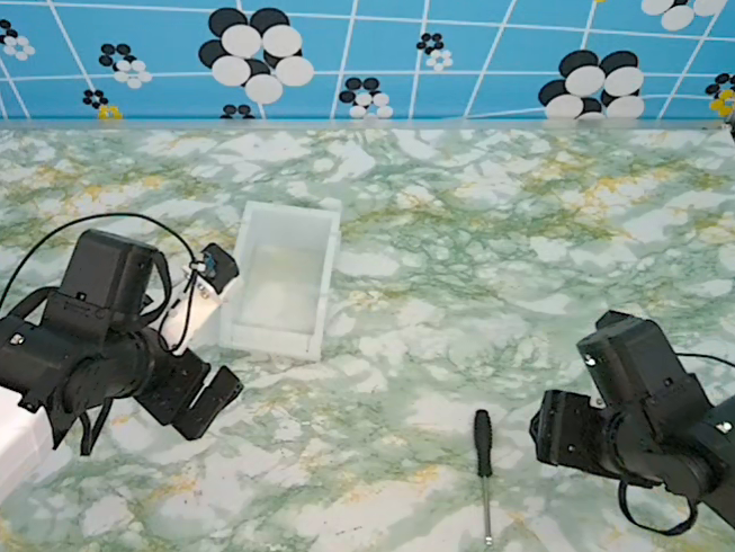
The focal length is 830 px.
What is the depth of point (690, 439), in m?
0.577
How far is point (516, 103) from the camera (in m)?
1.249
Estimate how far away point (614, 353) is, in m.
0.648
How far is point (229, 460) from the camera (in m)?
0.910
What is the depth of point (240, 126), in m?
1.244
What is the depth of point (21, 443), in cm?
50.9
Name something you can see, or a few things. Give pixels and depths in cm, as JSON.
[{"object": "white plastic bin", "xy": [286, 251], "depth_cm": 107.8}]
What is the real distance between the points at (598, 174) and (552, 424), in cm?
50.9
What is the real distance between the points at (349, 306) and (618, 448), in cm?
41.3
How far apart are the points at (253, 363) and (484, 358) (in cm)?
27.4
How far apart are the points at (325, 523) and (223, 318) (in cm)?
24.9
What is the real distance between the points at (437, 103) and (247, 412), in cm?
55.6
